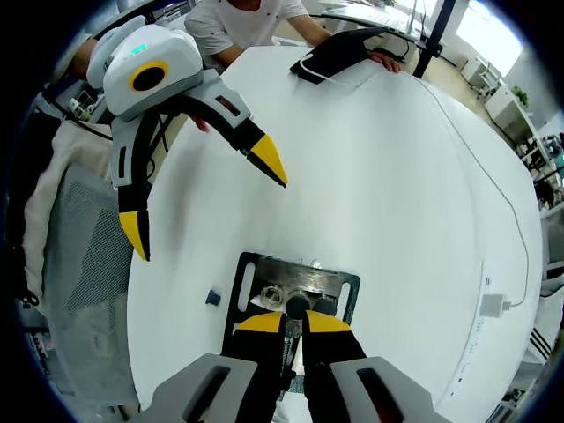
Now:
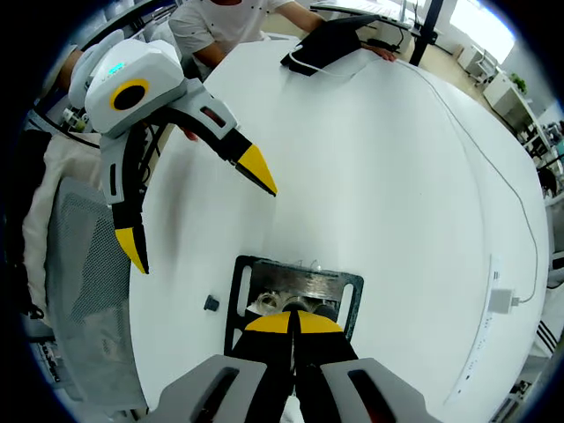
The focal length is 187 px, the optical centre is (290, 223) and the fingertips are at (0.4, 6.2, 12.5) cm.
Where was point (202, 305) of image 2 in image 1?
[204, 299]
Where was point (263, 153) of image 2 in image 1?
[276, 145]
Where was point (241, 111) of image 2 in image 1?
[254, 107]
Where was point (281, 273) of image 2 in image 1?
[284, 268]
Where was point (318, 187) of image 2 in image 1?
[322, 188]
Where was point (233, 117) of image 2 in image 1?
[247, 108]
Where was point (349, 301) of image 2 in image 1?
[346, 299]
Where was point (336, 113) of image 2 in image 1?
[341, 121]
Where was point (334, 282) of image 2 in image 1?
[334, 278]
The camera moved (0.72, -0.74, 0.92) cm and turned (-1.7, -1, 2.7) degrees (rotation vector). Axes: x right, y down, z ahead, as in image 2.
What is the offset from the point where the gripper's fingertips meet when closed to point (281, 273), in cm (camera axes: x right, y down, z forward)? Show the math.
Match in image 1: (284, 268)
Lens distortion: small
With the camera's turn undone = (284, 268) rotated by (1.7, 1, -2.7) degrees = (289, 262)
Parallax in y = 262 - 273 = -11 px
Pixels from centre = 262 - 223 = 39 px
Depth = (focal length * move down - pixels from centre * move ahead) / parallax = (187 * (-0.74) - 39 * 0.92) / (-11) = (-138.38 - 35.88) / (-11) = -174.26 / (-11) = 15.8 cm
Right of the camera ≈ -0.7 cm
Down from the camera ≈ 4.4 cm
From the fingertips = (right, down, depth) - fingertips = (-0.7, 4.4, 15.8) - (0.4, 6.2, 12.5) = (-1.1, -1.8, 3.3) cm
Would closing now pinch that exact spot? no
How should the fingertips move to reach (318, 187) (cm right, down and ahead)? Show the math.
Match in image 1: (322, 188)
Lens distortion: small
With the camera's turn undone = (322, 188) rotated by (1.7, 1, -2.7) degrees = (324, 181)
Parallax in x = 324 - 318 = 6 px, too small to triangulate
Depth by eye ≈ 20.6 cm
Right of the camera ≈ 3.2 cm
Down from the camera ≈ -4.1 cm
From the fingertips = (right, down, depth) - fingertips = (3.2, -4.1, 20.6) - (0.4, 6.2, 12.5) = (2.8, -10.3, 8.1) cm
Would closing now pinch that exact spot? no
